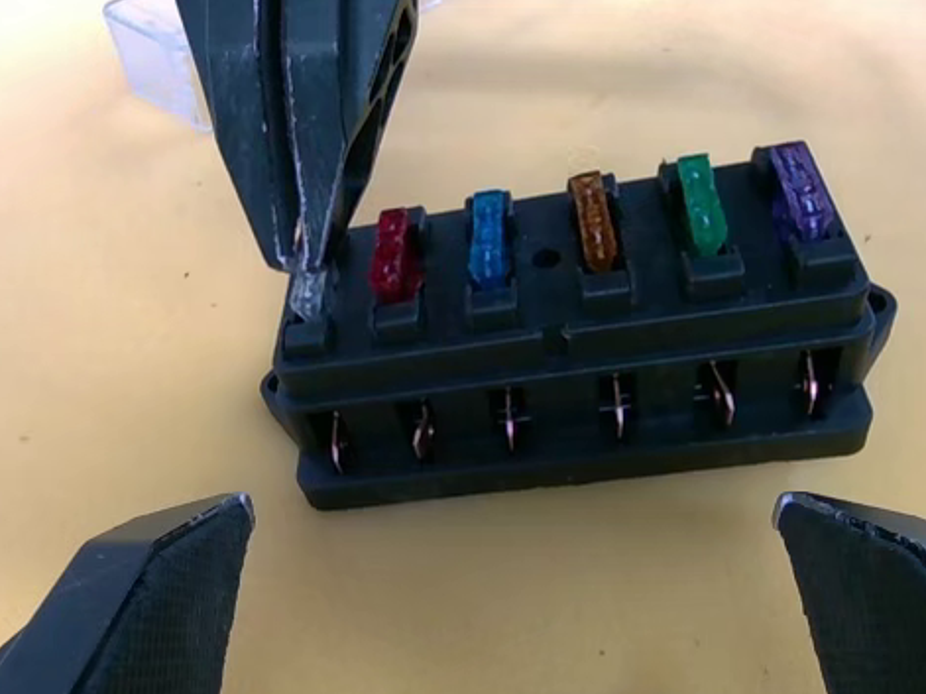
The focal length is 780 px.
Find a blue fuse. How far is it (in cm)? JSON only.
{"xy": [488, 252], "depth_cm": 12.3}
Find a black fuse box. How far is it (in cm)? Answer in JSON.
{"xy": [681, 360], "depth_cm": 12.1}
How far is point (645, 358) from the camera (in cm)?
12.2
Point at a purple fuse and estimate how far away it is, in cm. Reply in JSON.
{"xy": [803, 205], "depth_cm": 11.9}
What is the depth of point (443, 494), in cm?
13.6
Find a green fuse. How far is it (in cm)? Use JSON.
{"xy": [706, 223], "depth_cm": 11.9}
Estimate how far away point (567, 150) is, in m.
0.190
